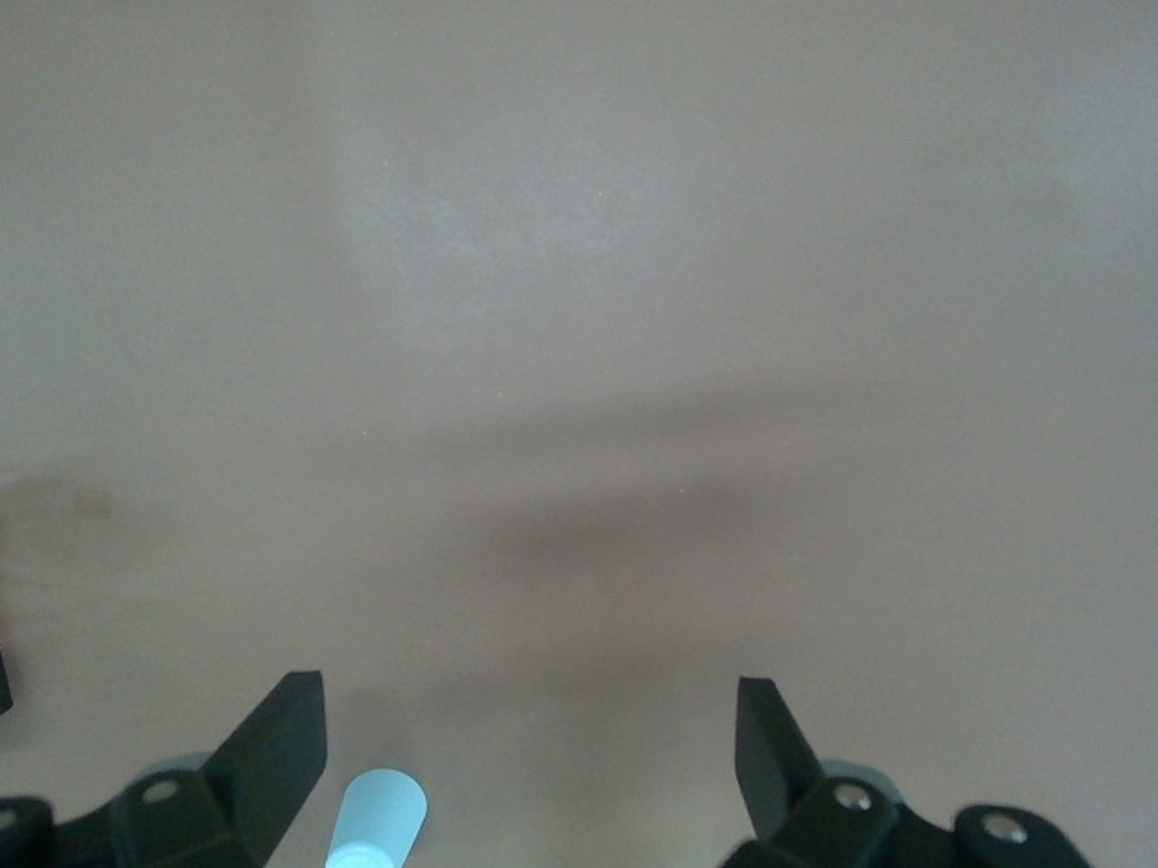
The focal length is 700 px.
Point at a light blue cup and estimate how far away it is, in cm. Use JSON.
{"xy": [375, 816], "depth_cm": 58.3}
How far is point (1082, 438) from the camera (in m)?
0.588
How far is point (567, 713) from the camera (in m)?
0.626
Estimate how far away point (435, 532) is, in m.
0.591
